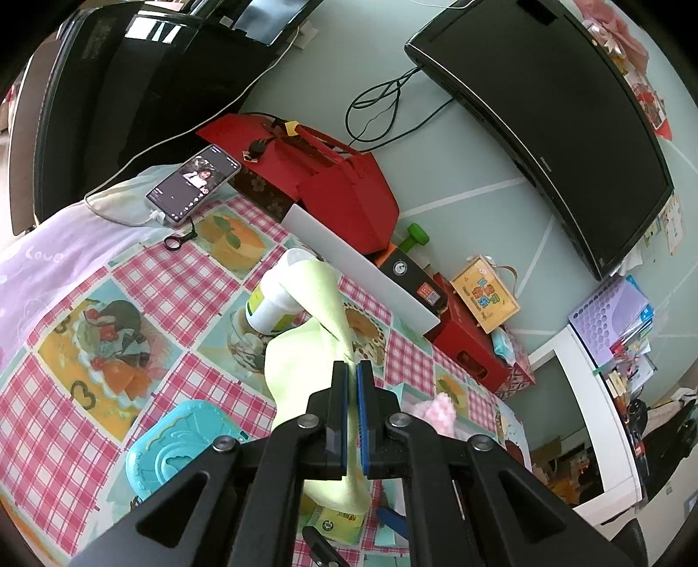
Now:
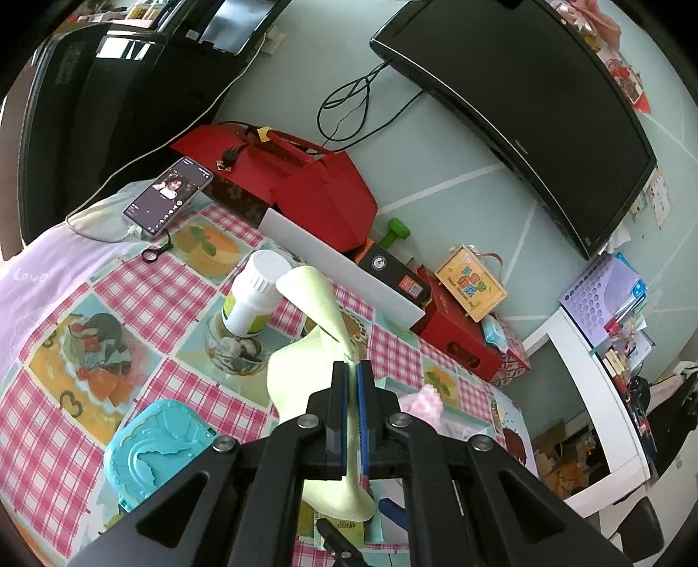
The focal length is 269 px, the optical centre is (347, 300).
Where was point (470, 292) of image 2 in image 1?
[483, 303]
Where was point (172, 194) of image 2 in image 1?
[202, 182]
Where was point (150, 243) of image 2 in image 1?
[173, 230]
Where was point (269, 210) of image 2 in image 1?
[294, 205]
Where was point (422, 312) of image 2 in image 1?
[437, 320]
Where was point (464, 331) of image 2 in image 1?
[475, 341]
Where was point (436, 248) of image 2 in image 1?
[454, 257]
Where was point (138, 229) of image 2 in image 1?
[161, 215]
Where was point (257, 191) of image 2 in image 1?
[283, 185]
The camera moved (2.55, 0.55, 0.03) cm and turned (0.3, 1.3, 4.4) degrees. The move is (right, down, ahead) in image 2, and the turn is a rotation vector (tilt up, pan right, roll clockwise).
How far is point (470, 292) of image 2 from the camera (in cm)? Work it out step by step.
In image 1: (483, 303)
Lens distortion: too large to triangulate
Depth ≈ 72.6 cm
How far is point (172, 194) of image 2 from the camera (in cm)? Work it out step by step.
In image 1: (202, 182)
Lens distortion: too large to triangulate
Depth ≈ 32.7 cm
